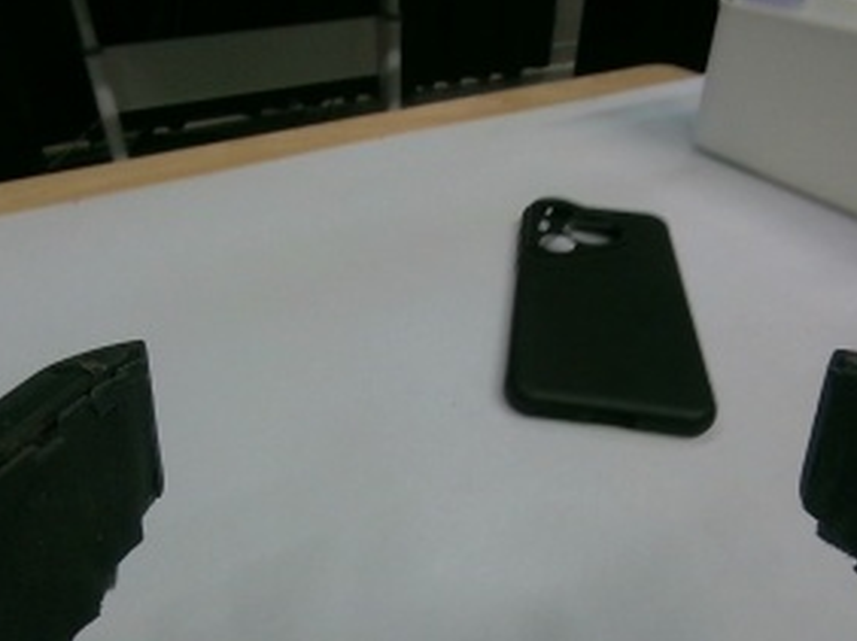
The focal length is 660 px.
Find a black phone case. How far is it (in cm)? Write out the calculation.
Location: (606, 314)
Edge pixels: (514, 306), (695, 324)
Size in pixels = √((695 - 514)² + (324 - 306)²) = 182 px
True size ≈ 7.6 cm
Depth = focal length × true size / size in pixels = 660 × 7.6 / 182 = 27.6 cm
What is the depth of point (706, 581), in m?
0.193
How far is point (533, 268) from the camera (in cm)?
30.6
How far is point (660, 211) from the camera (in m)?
0.383
